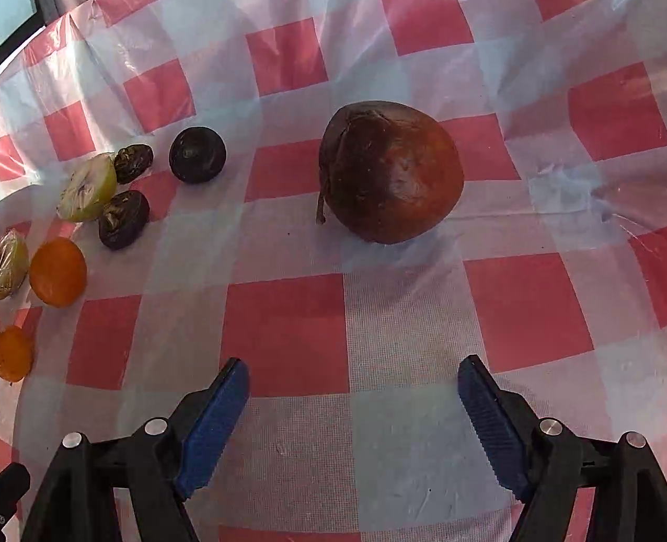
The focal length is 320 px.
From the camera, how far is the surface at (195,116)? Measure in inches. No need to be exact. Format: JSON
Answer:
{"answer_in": 9}
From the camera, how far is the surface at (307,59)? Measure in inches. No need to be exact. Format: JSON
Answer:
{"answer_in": 8}
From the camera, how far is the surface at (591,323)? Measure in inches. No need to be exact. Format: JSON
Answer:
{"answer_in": 5}
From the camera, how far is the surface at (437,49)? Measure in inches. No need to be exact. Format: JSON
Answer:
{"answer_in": 7}
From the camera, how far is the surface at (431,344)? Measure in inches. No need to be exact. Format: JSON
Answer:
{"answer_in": 5}
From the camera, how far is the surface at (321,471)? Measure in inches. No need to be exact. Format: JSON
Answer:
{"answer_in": 4}
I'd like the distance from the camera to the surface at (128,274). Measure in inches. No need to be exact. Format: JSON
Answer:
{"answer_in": 7}
